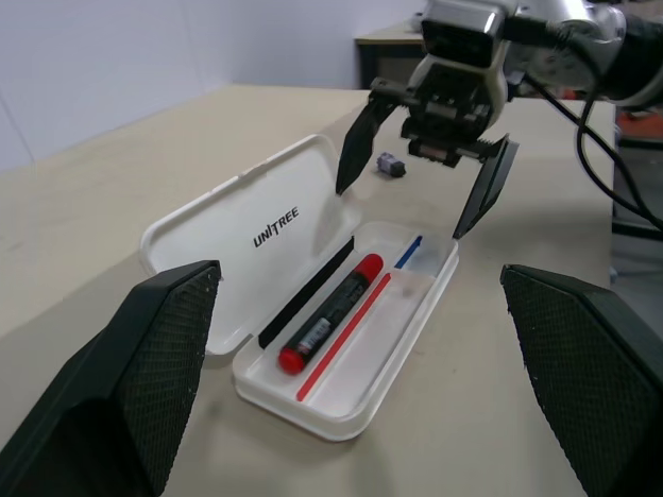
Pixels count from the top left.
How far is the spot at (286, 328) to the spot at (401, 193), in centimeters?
23.2
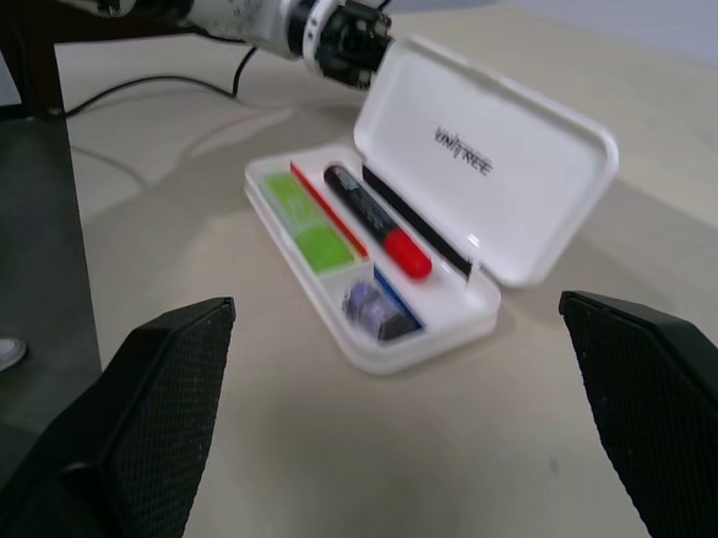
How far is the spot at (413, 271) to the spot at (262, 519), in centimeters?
14.3
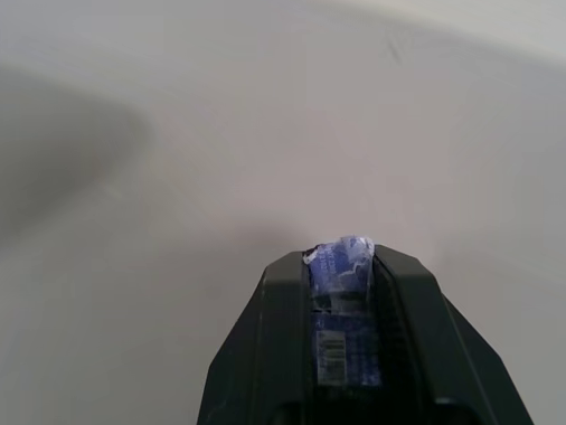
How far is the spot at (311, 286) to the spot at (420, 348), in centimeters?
2.9
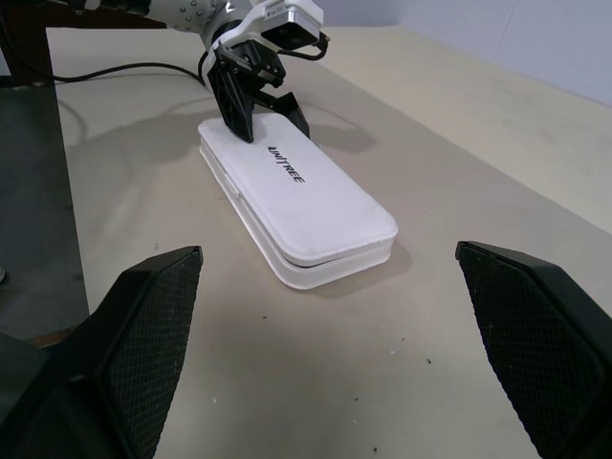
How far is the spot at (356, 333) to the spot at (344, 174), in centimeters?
13.0
